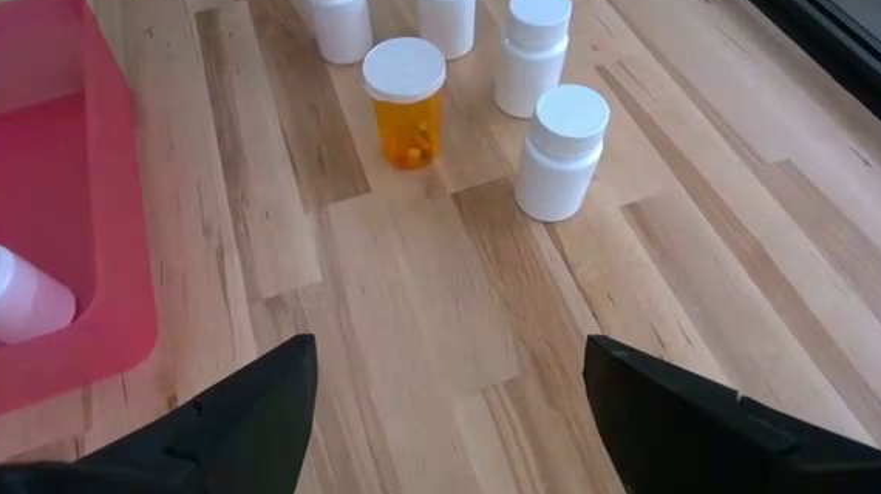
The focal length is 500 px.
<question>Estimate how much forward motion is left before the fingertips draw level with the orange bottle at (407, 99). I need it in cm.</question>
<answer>18.2cm in the pointing direction.</answer>
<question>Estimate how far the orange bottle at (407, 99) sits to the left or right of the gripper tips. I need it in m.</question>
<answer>0.013m to the left or so.</answer>
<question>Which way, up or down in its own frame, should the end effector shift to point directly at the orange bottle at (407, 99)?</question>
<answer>Move up.</answer>
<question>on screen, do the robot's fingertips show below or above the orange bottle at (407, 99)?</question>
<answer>The robot's fingertips appear below the orange bottle at (407, 99) in the image.</answer>
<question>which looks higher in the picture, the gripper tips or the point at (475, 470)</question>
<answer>The gripper tips are higher in the picture.</answer>
